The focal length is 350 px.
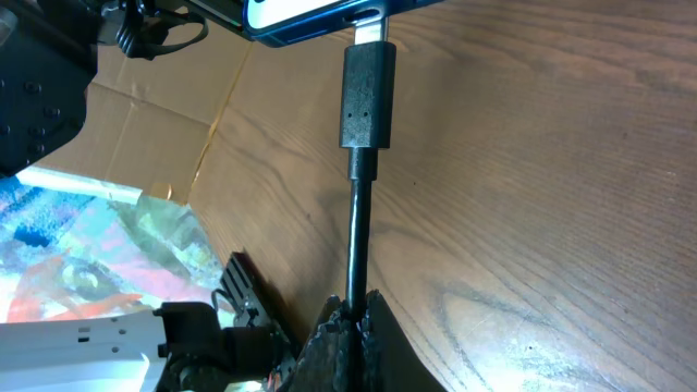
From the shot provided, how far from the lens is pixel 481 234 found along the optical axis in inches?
12.21

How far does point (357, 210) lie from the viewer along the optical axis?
0.288ft

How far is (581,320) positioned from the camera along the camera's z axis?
0.797ft

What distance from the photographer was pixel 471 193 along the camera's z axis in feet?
1.074

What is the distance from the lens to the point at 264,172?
62.4 cm

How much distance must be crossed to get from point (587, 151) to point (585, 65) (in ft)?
0.242

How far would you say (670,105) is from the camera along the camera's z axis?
0.777 ft

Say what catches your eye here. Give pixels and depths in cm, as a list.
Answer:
- charger (366, 98): 8.2 cm
- bright printed sheet (54, 234): 78.7 cm

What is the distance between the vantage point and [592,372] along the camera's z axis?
231mm

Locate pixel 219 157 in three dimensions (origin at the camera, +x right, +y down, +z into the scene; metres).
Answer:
(-0.282, -0.083, 0.793)

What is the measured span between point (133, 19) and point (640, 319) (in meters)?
0.328

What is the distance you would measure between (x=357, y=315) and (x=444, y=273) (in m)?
0.261

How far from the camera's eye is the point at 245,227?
0.627 m

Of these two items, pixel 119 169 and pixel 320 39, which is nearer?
pixel 320 39

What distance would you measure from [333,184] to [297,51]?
308 millimetres

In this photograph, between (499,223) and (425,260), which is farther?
(425,260)

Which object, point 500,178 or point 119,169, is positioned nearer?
point 500,178

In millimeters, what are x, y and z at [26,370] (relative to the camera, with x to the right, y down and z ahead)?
(-244, 135, 269)
